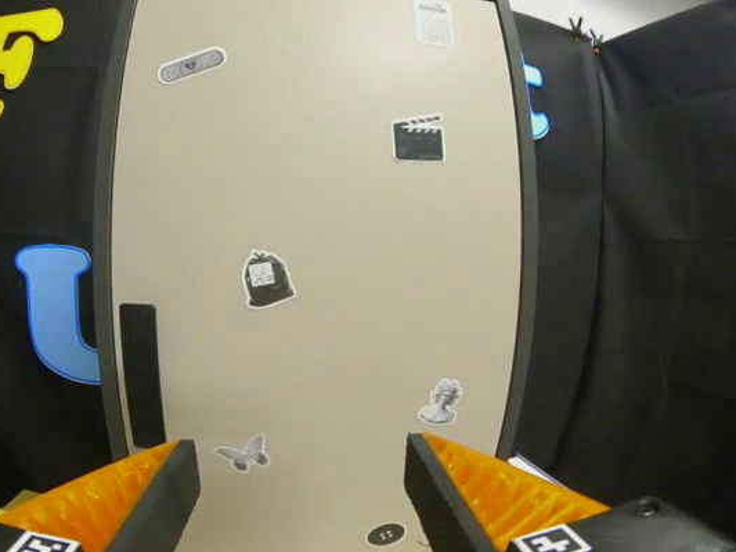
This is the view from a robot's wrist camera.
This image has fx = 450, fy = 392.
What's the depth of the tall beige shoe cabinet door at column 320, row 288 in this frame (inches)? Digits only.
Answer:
14.2
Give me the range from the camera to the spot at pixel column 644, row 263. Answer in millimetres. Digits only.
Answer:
966
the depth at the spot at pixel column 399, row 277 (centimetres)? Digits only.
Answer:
37.2
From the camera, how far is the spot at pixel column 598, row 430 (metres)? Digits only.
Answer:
1.046
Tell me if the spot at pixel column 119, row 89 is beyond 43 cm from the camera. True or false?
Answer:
False
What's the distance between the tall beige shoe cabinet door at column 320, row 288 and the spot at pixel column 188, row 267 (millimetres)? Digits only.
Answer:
106
